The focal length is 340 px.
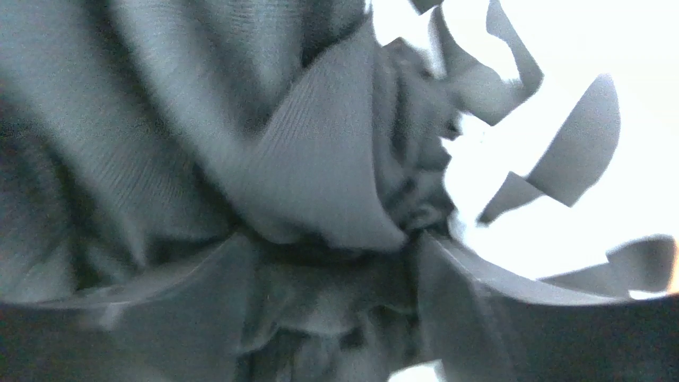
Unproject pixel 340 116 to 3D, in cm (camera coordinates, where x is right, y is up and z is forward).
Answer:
(0.2, 2.4, 11.1)

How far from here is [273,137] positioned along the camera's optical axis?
0.365 ft

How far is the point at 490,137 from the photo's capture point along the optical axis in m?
0.132

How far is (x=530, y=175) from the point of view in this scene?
13.2 cm

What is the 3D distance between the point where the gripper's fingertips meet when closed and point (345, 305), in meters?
0.034

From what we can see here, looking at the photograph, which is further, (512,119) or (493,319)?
(512,119)

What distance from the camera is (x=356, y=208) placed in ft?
0.389

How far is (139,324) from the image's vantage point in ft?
0.203

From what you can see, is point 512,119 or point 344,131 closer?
point 344,131

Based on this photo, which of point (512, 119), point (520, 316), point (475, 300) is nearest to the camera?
point (520, 316)

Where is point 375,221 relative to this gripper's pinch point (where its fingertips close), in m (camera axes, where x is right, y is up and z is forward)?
(0.015, 0.006, -0.028)

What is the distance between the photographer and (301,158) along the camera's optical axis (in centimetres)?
11.3

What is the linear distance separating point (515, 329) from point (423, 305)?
69 mm

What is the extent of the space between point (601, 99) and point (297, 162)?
11.4 centimetres

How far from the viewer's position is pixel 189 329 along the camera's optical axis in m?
0.082

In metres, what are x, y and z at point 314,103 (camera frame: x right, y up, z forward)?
(-0.007, 0.028, 0.110)

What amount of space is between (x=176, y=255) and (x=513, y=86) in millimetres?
143

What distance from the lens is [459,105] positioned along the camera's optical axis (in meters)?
0.131

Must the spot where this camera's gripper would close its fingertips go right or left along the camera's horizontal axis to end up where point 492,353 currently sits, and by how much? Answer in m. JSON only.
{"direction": "right", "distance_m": 0.035}

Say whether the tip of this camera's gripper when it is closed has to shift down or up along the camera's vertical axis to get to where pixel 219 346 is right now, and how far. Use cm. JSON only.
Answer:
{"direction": "down", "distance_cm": 3.0}

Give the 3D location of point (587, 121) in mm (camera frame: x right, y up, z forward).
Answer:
(94, 26, 126)

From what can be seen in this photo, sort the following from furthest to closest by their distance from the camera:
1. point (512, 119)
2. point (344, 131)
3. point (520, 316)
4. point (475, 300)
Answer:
point (512, 119), point (344, 131), point (475, 300), point (520, 316)

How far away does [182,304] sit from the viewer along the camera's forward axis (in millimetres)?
78

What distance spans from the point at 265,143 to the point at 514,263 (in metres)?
0.101

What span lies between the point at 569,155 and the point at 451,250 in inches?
2.61

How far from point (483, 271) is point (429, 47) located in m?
0.086

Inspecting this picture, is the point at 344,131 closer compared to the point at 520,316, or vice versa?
the point at 520,316
